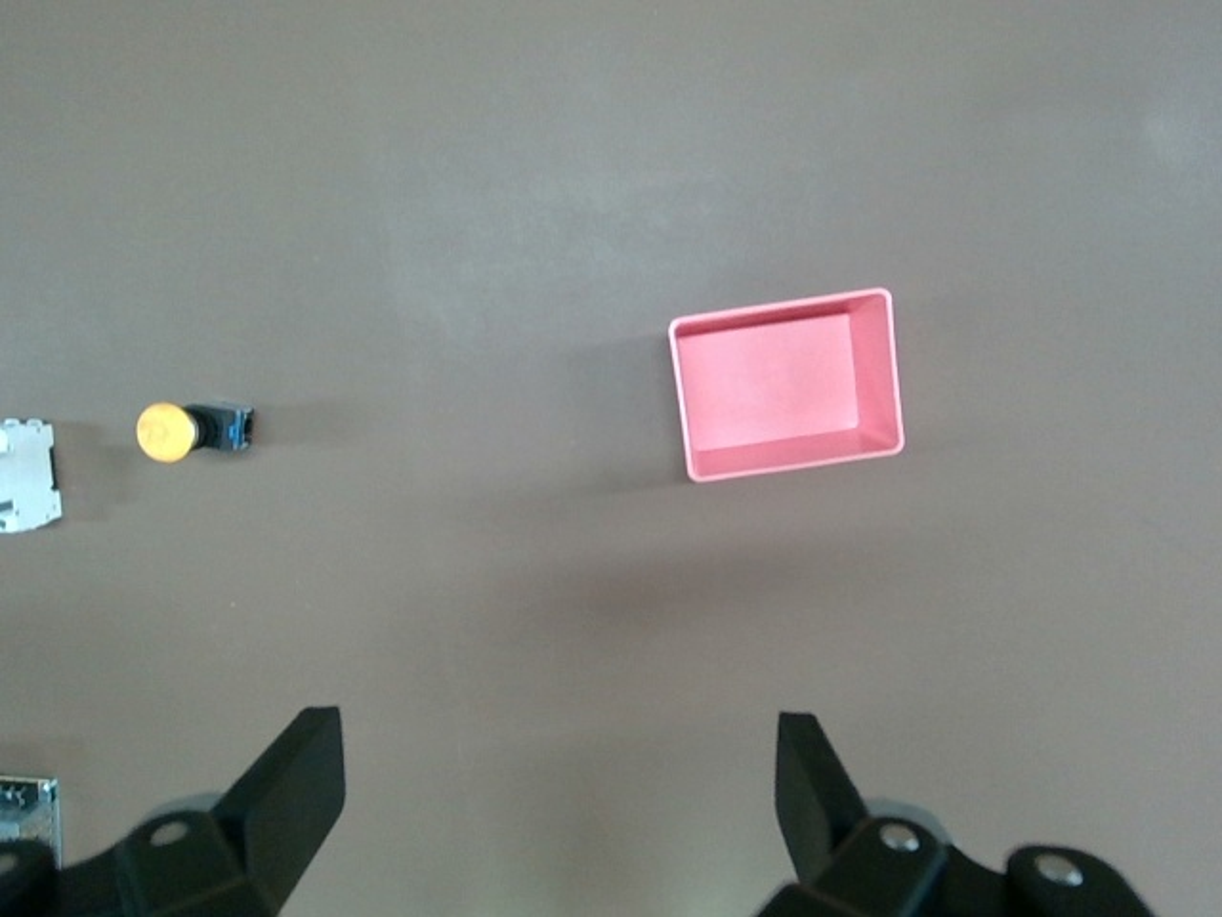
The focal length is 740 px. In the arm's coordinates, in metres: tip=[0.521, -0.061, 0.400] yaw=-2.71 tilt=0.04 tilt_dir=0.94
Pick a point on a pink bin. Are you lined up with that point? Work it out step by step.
Pink bin: pixel (787, 383)
Going straight down, the gripper lands at: (614, 468)
Offset right in the image: about 0.129 m
Offset up in the image: about 0.063 m
Image right, in the arm's axes = (cos(yaw), sin(yaw)) = (cos(-2.71), sin(-2.71)) = (-0.908, -0.418)
Image up, in the arm's axes = (-sin(yaw), cos(yaw)) = (0.418, -0.908)
Move = offset right * image right + offset up * image up = 0.129 * (-0.908, -0.418) + 0.063 * (0.418, -0.908) = (-0.091, -0.111) m
Goal = tip + move = (0.521, -0.061) + (-0.091, -0.111) = (0.430, -0.172) m
Distance to move = sqrt((-0.091)^2 + (-0.111)^2) = 0.144 m
Lined up (within 0.02 m)? 0.144 >= 0.02, so no
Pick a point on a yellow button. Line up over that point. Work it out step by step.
Yellow button: pixel (167, 430)
Going straight down, the gripper lands at: (614, 468)
Offset right in the image: about -0.297 m
Offset up in the image: about 0.040 m
Image right, in the arm's axes = (cos(yaw), sin(yaw)) = (cos(-2.71), sin(-2.71)) = (-0.908, -0.418)
Image up, in the arm's axes = (-sin(yaw), cos(yaw)) = (0.418, -0.908)
Move = offset right * image right + offset up * image up = -0.297 * (-0.908, -0.418) + 0.040 * (0.418, -0.908) = (0.286, 0.088) m
Goal = tip + move = (0.521, -0.061) + (0.286, 0.088) = (0.807, 0.027) m
Distance to move = sqrt(0.286^2 + 0.088^2) = 0.299 m
Lined up to begin with (within 0.02 m)? 0.299 >= 0.02, so no
